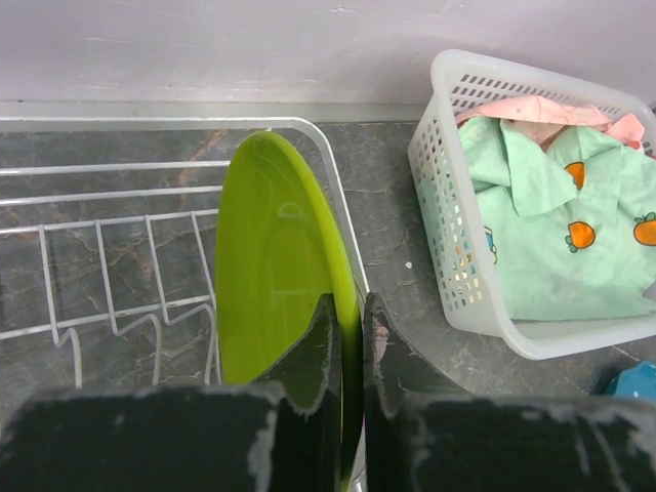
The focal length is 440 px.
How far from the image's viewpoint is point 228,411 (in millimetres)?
33

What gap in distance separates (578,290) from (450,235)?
178 mm

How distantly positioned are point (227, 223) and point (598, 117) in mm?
446

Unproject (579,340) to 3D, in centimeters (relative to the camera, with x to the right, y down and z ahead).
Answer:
(19.3, 7.3, 32.5)

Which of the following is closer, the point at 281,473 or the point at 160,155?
the point at 281,473

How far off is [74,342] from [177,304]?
0.065 metres

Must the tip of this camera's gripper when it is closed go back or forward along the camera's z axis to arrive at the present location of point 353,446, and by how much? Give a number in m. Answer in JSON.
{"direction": "back", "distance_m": 0.043}

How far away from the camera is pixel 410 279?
408mm

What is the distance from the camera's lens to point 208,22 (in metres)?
0.312

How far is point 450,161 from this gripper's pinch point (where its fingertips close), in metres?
0.217

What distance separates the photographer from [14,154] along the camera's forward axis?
0.309 metres

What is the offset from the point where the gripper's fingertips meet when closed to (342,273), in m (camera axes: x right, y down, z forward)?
(-0.005, -0.012, -0.027)

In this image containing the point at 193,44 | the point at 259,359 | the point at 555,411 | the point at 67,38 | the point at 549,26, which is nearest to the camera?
the point at 555,411

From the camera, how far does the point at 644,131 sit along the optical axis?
19.51 inches

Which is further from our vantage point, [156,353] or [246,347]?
[156,353]

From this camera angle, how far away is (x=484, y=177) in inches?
16.95

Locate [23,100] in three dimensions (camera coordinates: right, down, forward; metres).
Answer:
(-0.209, -0.100, 0.318)

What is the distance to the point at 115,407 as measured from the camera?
34 millimetres

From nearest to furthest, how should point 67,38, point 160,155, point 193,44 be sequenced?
point 67,38, point 193,44, point 160,155

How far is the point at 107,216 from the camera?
319 mm

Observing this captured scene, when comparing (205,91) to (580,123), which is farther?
(580,123)

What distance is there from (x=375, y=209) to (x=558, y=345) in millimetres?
194

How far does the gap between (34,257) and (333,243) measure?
0.828ft

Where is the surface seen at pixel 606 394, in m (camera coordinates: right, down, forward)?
(0.300, 0.160, 0.452)

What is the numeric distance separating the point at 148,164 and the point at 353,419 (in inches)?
11.55

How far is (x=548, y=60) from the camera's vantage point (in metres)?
0.496

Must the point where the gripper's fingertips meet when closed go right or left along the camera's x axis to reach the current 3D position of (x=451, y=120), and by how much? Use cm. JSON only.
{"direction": "right", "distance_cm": 8.8}
